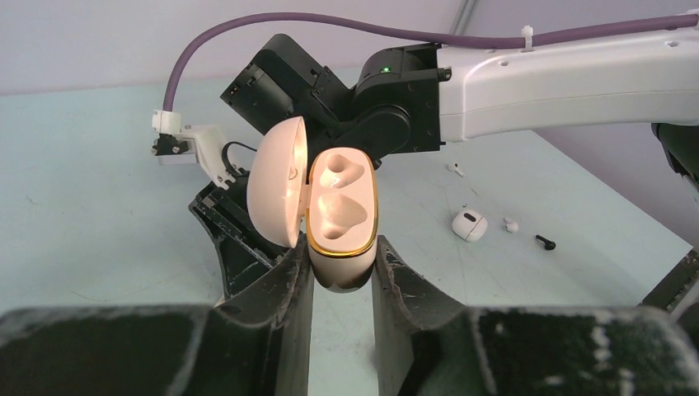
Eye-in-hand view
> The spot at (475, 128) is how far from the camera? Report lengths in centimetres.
approx. 25.0 centimetres
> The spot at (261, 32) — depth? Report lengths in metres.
approx. 0.677 metres
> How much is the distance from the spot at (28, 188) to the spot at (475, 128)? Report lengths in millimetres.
approx. 498 millimetres
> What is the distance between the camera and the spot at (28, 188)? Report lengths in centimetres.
approx. 41.4 centimetres
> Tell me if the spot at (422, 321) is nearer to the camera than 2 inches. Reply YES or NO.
NO
